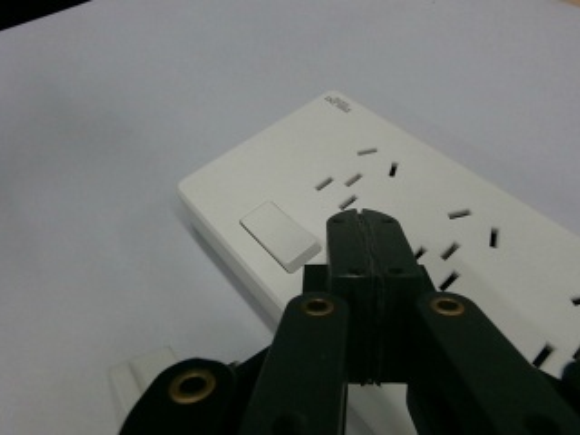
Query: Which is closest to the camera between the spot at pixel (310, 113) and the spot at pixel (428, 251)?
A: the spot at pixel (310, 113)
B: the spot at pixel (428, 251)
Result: B
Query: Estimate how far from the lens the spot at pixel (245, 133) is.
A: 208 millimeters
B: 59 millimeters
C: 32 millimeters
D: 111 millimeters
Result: A
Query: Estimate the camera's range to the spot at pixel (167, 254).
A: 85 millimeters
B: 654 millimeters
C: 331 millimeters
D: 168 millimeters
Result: D
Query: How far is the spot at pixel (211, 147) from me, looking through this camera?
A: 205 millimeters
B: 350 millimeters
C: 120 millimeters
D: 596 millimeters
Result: A
